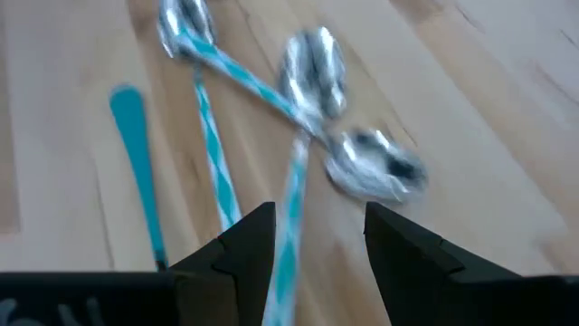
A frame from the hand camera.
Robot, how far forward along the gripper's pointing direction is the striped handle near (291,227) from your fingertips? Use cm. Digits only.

3.2

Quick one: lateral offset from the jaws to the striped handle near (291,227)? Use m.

left: 0.012

